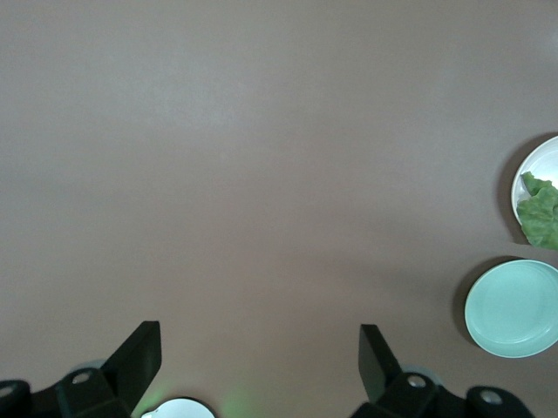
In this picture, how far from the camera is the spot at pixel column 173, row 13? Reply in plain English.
The z-distance from the camera to the spot at pixel column 173, row 13 is 570 millimetres.
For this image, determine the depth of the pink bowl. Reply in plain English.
There isn't a pink bowl in this view.
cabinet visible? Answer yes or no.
no
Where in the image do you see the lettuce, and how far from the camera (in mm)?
column 540, row 209, 591 millimetres
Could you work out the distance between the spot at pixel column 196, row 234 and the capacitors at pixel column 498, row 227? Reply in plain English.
This photo doesn't show any capacitors.
